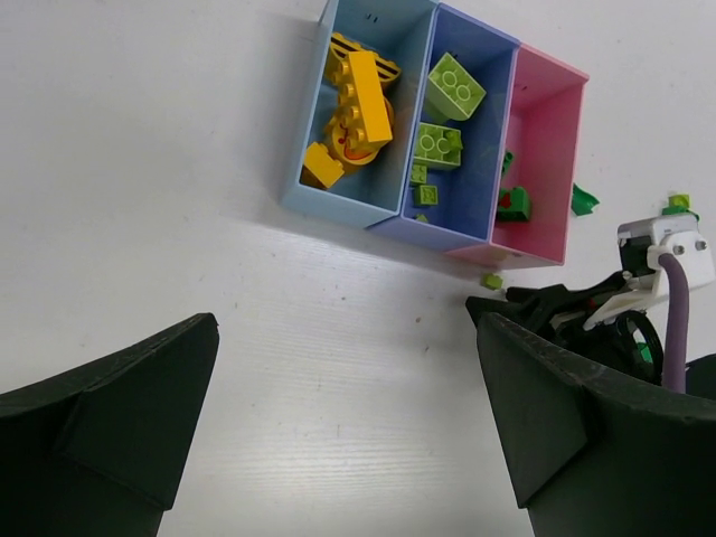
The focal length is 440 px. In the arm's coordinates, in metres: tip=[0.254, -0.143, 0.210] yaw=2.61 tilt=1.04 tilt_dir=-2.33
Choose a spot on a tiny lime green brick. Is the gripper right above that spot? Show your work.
Tiny lime green brick: at (426, 192)
Going straight down, the gripper lands at: (260, 322)
Gap right in the picture ≈ 0.135 m
Gap up in the picture ≈ 0.110 m
Picture right, in the arm's axes = (cos(yaw), sin(yaw)) = (cos(2.61), sin(2.61)) = (-0.862, 0.507)
Picture up, in the arm's axes = (-sin(yaw), cos(yaw)) = (-0.507, -0.862)
Move = gap right · picture right + gap up · picture up = 0.135 · (-0.862, 0.507) + 0.110 · (-0.507, -0.862) = (-0.172, -0.026) m
Goal = tip + move = (0.254, -0.143) + (-0.172, -0.026) = (0.082, -0.169) m
Length of the move = √((-0.172)² + (-0.026)²) = 0.174 m
Lined up (within 0.02 m)? 0.174 ≥ 0.02, so no
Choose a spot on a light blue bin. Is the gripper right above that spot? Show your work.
Light blue bin: at (388, 27)
Going straight down, the gripper lands at: (260, 322)
Gap right in the picture ≈ 0.090 m
Gap up in the picture ≈ 0.235 m
Picture right, in the arm's axes = (cos(yaw), sin(yaw)) = (cos(2.61), sin(2.61)) = (-0.862, 0.507)
Picture up, in the arm's axes = (-sin(yaw), cos(yaw)) = (-0.507, -0.862)
Move = gap right · picture right + gap up · picture up = 0.090 · (-0.862, 0.507) + 0.235 · (-0.507, -0.862) = (-0.197, -0.157) m
Goal = tip + move = (0.254, -0.143) + (-0.197, -0.157) = (0.057, -0.300) m
Length of the move = √((-0.197)² + (-0.157)²) = 0.252 m
Lined up (within 0.02 m)? 0.252 ≥ 0.02, so no
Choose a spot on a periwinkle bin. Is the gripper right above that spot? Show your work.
Periwinkle bin: at (445, 232)
Going straight down, the gripper lands at: (260, 322)
Gap right in the picture ≈ 0.120 m
Gap up in the picture ≈ 0.064 m
Picture right, in the arm's axes = (cos(yaw), sin(yaw)) = (cos(2.61), sin(2.61)) = (-0.862, 0.507)
Picture up, in the arm's axes = (-sin(yaw), cos(yaw)) = (-0.507, -0.862)
Move = gap right · picture right + gap up · picture up = 0.120 · (-0.862, 0.507) + 0.064 · (-0.507, -0.862) = (-0.136, 0.006) m
Goal = tip + move = (0.254, -0.143) + (-0.136, 0.006) = (0.118, -0.137) m
Length of the move = √((-0.136)² + 0.006²) = 0.136 m
Lined up (within 0.02 m)? 0.136 ≥ 0.02, so no
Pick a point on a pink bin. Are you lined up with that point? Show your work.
Pink bin: at (545, 106)
Going straight down, the gripper lands at: (260, 322)
Gap right in the picture ≈ 0.251 m
Gap up in the picture ≈ 0.198 m
Picture right, in the arm's axes = (cos(yaw), sin(yaw)) = (cos(2.61), sin(2.61)) = (-0.862, 0.507)
Picture up, in the arm's axes = (-sin(yaw), cos(yaw)) = (-0.507, -0.862)
Move = gap right · picture right + gap up · picture up = 0.251 · (-0.862, 0.507) + 0.198 · (-0.507, -0.862) = (-0.317, -0.043) m
Goal = tip + move = (0.254, -0.143) + (-0.317, -0.043) = (-0.063, -0.186) m
Length of the move = √((-0.317)² + (-0.043)²) = 0.320 m
Lined up (within 0.02 m)? 0.320 ≥ 0.02, so no
